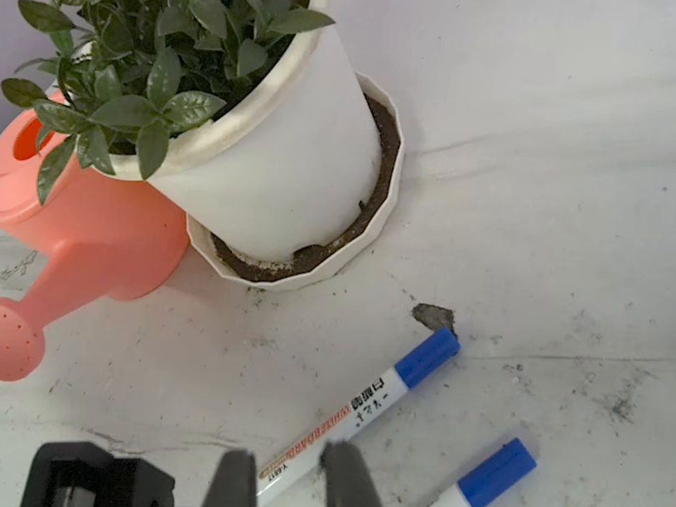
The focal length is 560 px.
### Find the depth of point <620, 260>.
30 cm

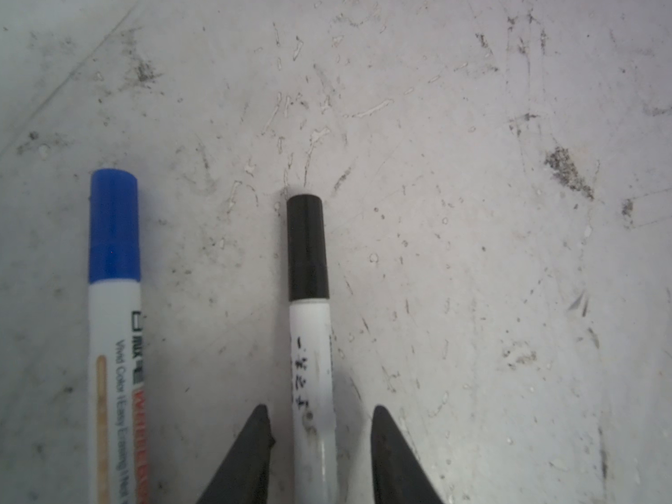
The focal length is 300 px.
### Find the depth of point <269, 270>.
11 cm

